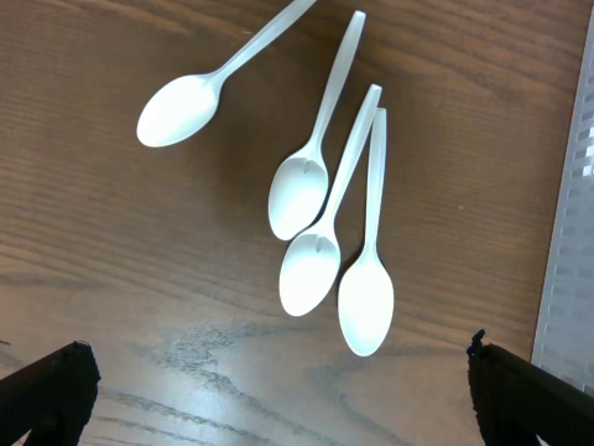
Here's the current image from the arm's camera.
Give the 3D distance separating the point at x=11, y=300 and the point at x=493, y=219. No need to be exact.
13 inches
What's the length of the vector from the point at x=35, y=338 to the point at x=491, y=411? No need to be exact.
11 inches
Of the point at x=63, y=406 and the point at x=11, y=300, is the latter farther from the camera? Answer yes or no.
yes
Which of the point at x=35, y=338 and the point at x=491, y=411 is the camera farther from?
the point at x=35, y=338
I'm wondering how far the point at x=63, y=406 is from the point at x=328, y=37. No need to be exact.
11 inches
